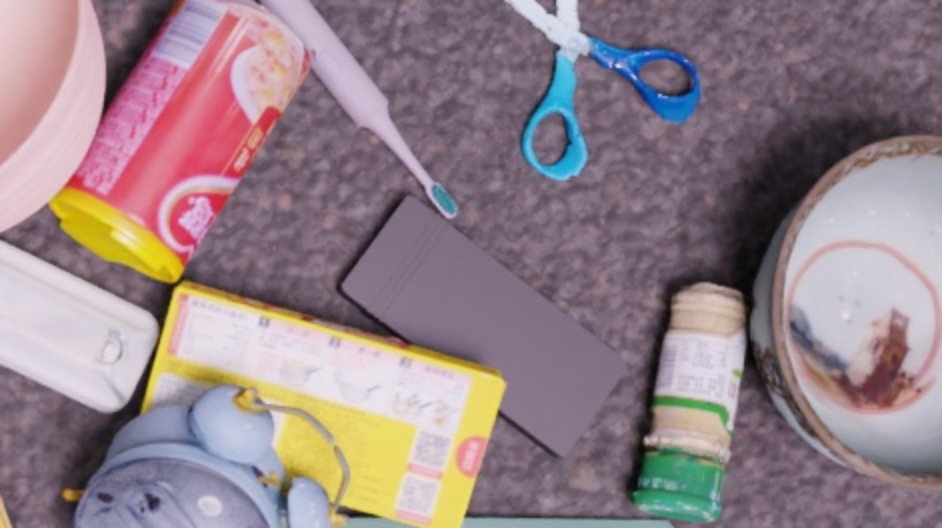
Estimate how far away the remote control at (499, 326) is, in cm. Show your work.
Edges: (370, 241), (598, 414)
Physical size across the view ≈ 13.4 cm
Size in pixels = √((598 - 370)² + (414 - 241)²) = 286 px
Focal length ≈ 1840 px
Distance = focal length × physical size / size in pixels = 1840 × 13.4 / 286 = 86.2 cm
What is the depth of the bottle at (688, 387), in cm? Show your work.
Edges: (715, 283), (673, 520)
Physical size across the view ≈ 11.4 cm
Size in pixels = √((715 - 673)² + (520 - 283)²) = 241 px
Distance = focal length × physical size / size in pixels = 1840 × 11.4 / 241 = 87.0 cm
